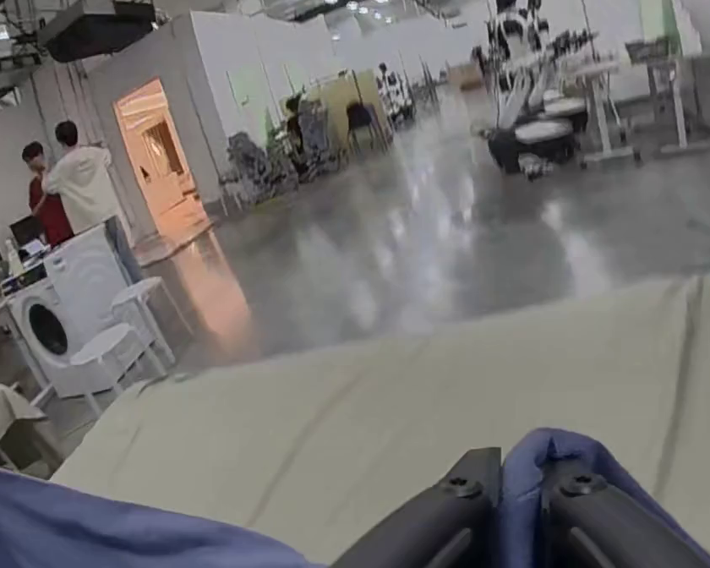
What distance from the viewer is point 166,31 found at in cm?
638.8

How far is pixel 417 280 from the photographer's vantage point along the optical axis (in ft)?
8.665

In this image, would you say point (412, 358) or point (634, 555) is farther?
point (412, 358)

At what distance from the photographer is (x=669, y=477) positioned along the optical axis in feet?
1.585

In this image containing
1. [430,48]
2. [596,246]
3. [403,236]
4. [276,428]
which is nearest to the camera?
[276,428]

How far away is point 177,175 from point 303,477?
24.239 ft

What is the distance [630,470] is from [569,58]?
414.5 cm

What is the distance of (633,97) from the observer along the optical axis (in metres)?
4.407

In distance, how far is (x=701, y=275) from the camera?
82.3 cm

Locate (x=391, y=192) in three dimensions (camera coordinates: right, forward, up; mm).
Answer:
(344, 4696, 897)

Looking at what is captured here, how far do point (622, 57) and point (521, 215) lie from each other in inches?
63.14

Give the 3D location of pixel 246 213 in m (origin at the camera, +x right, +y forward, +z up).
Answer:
(-1.514, 6.564, 0.929)

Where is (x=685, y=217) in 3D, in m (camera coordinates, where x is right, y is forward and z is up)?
(1.680, 2.040, 0.341)

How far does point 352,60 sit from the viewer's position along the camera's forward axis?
7.169 meters

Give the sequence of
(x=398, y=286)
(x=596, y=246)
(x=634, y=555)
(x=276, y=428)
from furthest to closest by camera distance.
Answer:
(x=398, y=286) → (x=596, y=246) → (x=276, y=428) → (x=634, y=555)

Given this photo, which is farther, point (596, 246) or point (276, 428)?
point (596, 246)

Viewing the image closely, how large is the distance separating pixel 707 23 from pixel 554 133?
1.551 metres

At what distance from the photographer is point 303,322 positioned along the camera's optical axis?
2.700 meters

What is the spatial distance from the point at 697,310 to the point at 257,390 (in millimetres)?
975

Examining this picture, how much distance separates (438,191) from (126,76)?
222.64 inches

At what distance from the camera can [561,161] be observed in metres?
3.575

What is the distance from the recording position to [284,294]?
10.533 feet

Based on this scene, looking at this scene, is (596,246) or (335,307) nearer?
(596,246)
